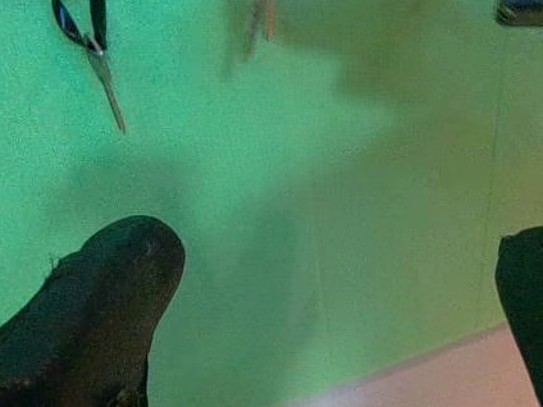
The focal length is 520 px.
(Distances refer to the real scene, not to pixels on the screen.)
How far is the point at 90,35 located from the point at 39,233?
9.4 centimetres

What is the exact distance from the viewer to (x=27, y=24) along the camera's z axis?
205mm

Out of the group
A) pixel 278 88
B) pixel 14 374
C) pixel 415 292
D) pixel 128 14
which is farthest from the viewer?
pixel 415 292

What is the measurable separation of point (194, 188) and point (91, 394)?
19.2 cm

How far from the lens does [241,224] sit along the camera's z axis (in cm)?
27.3

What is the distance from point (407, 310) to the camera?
34.1 centimetres

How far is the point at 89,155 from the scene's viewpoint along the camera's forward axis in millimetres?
234

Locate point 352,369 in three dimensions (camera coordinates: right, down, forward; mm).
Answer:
(55, 113, 350)

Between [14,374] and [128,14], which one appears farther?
[128,14]

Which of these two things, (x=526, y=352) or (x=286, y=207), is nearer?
(x=526, y=352)

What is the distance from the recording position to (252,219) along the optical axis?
0.274m

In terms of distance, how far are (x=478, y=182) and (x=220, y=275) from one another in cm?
16.3

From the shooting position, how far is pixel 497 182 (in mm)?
314

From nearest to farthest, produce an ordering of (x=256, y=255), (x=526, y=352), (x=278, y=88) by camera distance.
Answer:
(x=526, y=352)
(x=278, y=88)
(x=256, y=255)

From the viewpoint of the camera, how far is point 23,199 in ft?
0.768

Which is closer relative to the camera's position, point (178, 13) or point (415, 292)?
point (178, 13)

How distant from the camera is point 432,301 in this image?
0.345 metres

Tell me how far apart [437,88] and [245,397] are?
22.0 cm

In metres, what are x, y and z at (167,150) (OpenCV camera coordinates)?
(-0.048, -0.025, 0.244)

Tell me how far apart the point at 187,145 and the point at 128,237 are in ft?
0.528

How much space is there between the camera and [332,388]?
0.354 meters

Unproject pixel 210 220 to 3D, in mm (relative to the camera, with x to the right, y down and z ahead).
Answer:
(-31, 9, 267)
